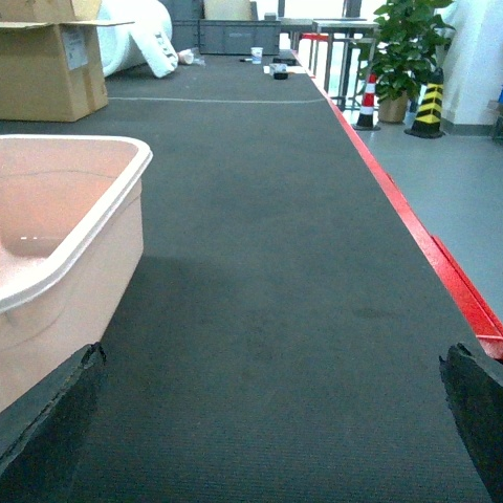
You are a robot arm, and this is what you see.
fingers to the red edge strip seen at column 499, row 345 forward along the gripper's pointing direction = 25.7 centimetres.
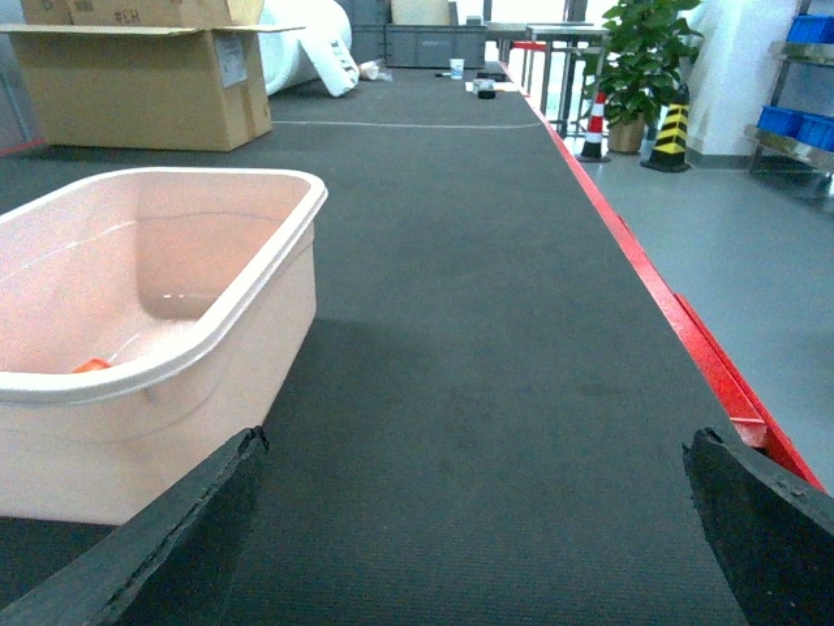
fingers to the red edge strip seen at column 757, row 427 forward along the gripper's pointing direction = 25.9 centimetres.
